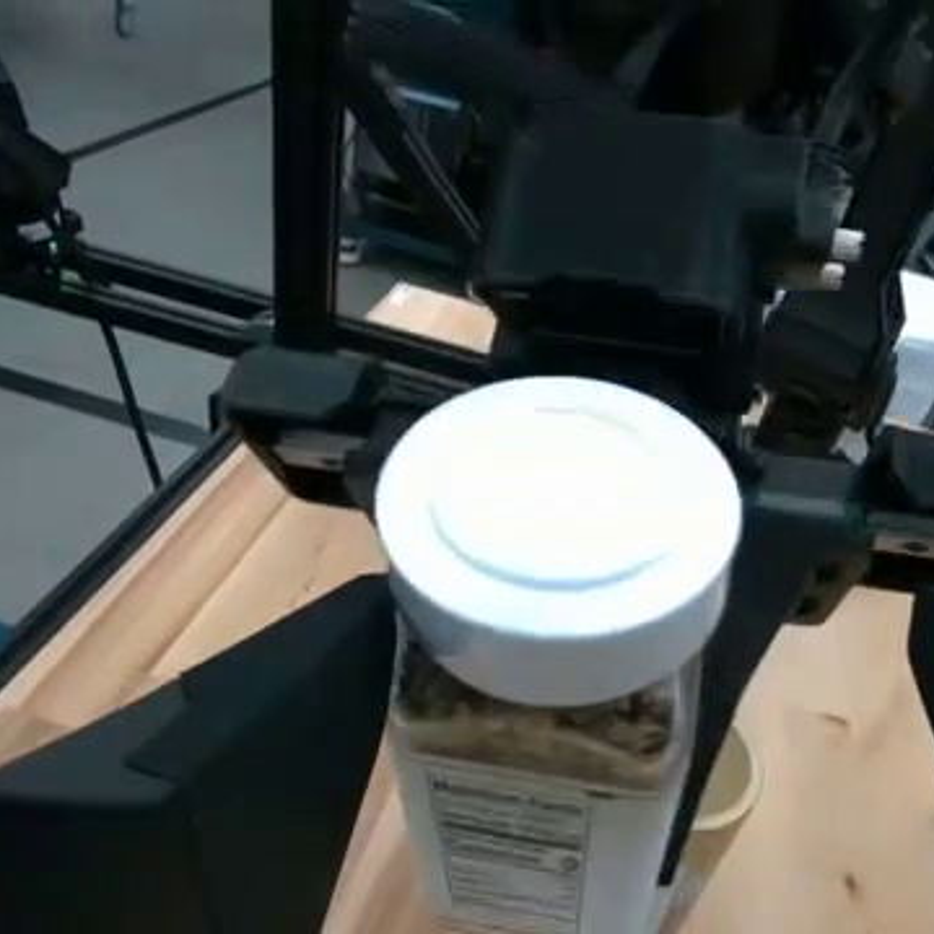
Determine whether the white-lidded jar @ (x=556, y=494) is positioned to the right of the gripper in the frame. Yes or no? No
